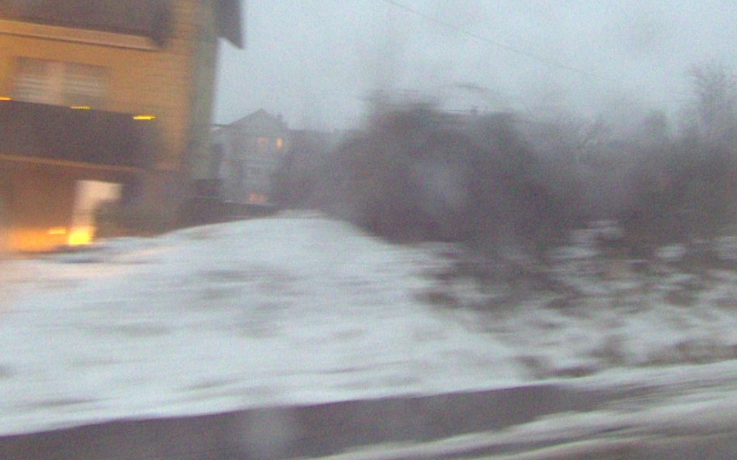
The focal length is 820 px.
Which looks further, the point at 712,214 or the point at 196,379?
the point at 712,214

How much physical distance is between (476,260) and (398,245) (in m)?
0.93

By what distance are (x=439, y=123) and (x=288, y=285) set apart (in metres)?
3.39

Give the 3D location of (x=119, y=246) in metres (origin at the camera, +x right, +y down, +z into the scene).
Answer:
(-2.90, 0.18, 9.50)

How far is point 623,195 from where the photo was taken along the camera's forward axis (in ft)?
39.1

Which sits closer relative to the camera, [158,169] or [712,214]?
[712,214]

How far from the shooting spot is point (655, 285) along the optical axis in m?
11.1

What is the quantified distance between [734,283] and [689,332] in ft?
7.87

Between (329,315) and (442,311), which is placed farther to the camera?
(442,311)

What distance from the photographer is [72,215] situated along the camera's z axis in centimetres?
1716

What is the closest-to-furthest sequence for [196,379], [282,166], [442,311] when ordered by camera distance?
[196,379] < [442,311] < [282,166]

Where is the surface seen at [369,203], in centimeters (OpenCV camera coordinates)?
(1, -34, 1114)

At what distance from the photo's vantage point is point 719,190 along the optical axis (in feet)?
42.6

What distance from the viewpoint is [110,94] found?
19.1 m

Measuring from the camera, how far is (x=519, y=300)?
9618mm

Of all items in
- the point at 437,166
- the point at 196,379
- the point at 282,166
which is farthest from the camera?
the point at 282,166

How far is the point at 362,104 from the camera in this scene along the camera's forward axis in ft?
42.6

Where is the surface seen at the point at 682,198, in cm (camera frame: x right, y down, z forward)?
(491, -47, 1298)

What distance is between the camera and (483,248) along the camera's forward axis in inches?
386

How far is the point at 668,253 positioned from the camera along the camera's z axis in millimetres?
11879

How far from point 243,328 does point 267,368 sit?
0.58 meters

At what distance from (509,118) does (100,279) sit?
5.83 m

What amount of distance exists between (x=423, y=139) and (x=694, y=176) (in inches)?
212
